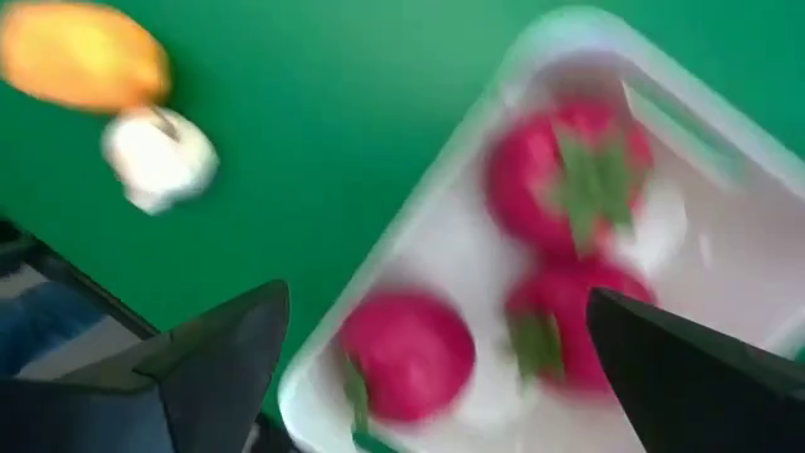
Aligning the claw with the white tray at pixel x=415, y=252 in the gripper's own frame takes 3 millimeters to the left and 39 millimeters down.
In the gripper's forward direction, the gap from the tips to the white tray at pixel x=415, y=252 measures 120 millimeters.
